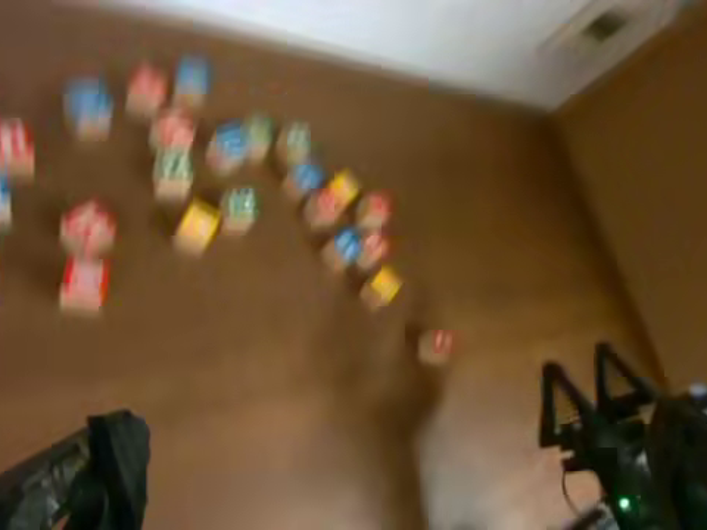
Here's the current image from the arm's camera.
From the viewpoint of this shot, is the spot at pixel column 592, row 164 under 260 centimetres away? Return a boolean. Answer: true
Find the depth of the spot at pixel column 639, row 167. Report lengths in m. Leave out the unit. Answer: 0.977
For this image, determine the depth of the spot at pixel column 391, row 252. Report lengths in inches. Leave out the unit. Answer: 26.6
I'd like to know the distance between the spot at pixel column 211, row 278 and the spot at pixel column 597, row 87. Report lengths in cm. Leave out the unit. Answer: 96.8
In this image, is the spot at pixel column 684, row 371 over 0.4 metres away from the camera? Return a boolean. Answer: true
